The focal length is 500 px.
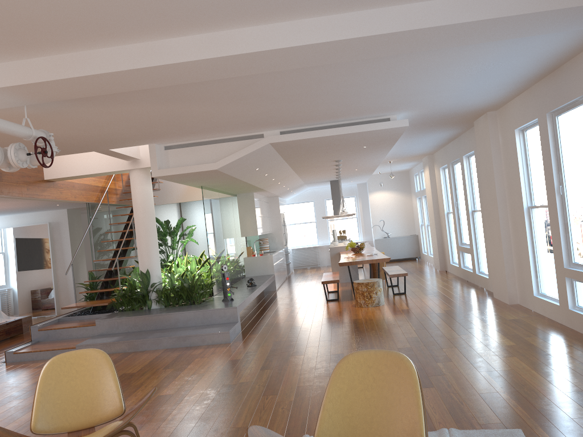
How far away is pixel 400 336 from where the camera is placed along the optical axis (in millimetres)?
5916

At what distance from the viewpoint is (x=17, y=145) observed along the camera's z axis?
4187mm

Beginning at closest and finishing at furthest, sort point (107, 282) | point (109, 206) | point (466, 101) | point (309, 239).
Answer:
1. point (466, 101)
2. point (107, 282)
3. point (109, 206)
4. point (309, 239)

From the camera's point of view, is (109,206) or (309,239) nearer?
(109,206)

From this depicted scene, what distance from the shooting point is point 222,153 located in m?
6.77

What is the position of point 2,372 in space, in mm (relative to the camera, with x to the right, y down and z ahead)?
(-3572, 1911, 6242)

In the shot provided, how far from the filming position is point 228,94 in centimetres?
470

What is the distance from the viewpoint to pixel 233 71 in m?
3.81

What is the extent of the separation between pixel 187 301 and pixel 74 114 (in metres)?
3.83

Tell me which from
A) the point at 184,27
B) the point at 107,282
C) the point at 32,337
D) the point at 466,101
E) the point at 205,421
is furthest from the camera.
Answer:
the point at 107,282

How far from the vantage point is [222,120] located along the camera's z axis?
579 cm

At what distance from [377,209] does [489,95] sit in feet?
32.2

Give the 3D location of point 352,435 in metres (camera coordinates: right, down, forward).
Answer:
(0.29, 1.05, 2.45)

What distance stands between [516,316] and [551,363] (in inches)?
77.9

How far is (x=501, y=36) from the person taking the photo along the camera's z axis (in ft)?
12.0

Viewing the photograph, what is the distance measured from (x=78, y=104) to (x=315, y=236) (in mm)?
12433

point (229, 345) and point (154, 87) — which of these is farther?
point (229, 345)

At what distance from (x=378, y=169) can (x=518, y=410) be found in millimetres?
10811

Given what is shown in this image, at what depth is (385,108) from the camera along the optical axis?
19.9 ft

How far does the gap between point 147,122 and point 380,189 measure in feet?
36.6

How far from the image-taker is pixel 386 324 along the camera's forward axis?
6612mm

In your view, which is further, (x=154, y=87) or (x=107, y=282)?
(x=107, y=282)

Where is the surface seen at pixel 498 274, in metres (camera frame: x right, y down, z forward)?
(3.02, 0.82, 7.36)
